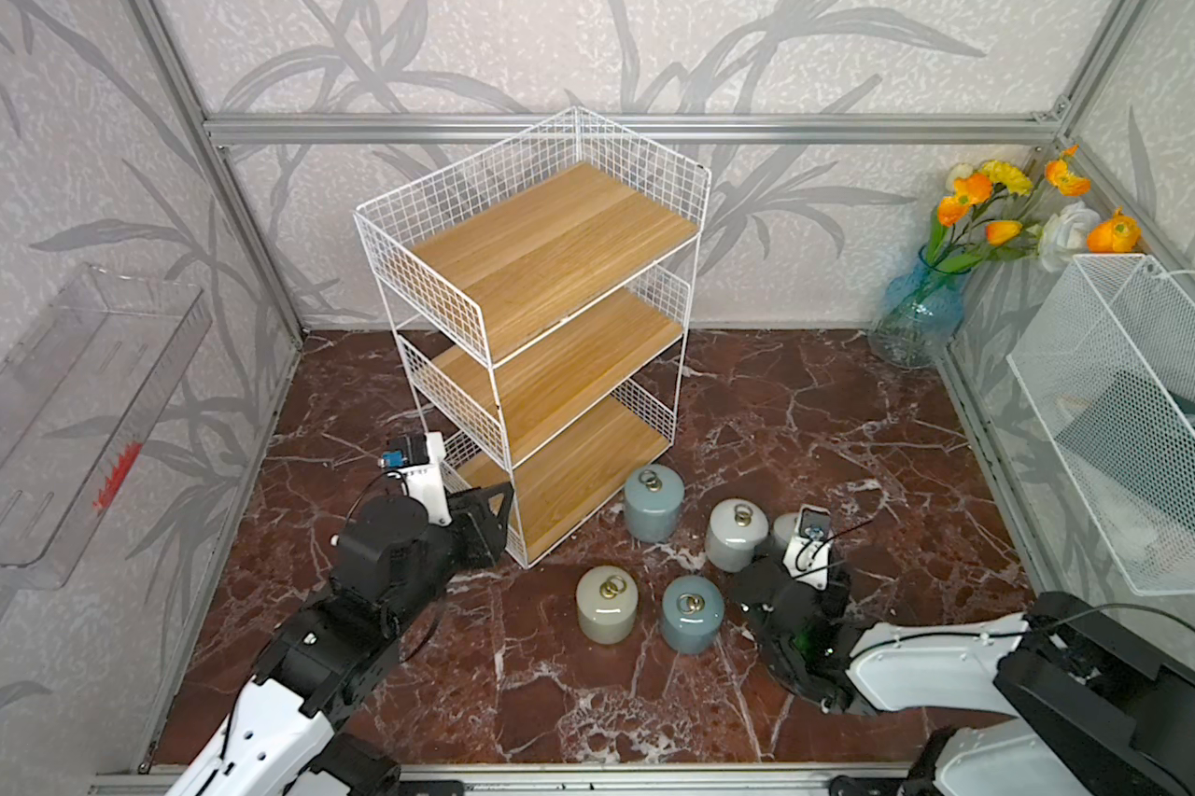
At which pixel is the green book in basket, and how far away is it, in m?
(1184, 439), 0.640 m
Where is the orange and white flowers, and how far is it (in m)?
(1067, 230), 0.858 m
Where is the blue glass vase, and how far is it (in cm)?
(920, 316), 111.1 cm
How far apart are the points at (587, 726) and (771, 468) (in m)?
0.457
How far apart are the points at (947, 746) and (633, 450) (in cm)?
54.4
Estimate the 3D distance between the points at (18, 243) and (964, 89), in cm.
114.8
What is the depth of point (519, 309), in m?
0.675
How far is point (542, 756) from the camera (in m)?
0.797
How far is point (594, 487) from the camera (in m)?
1.013
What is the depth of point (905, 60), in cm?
91.8
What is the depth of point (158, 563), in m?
0.897
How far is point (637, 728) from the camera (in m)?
0.811
